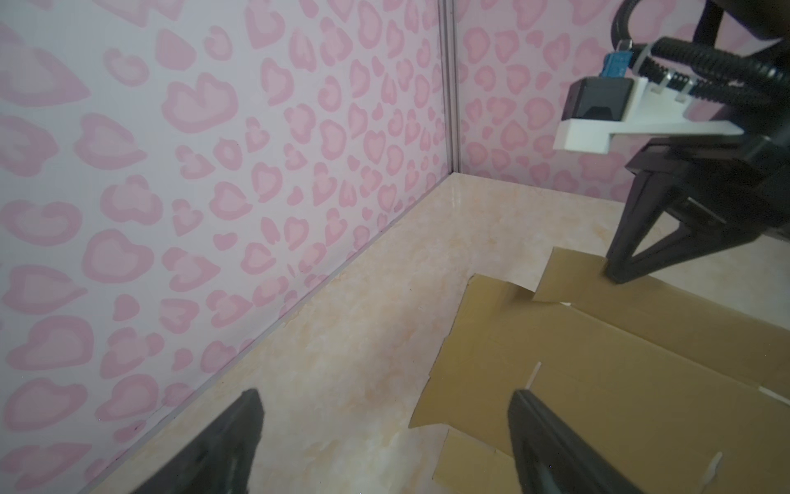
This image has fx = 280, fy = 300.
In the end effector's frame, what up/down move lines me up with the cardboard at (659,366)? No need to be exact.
down 9 cm

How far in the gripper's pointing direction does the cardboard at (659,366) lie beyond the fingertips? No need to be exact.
9 cm

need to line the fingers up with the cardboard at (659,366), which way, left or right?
right

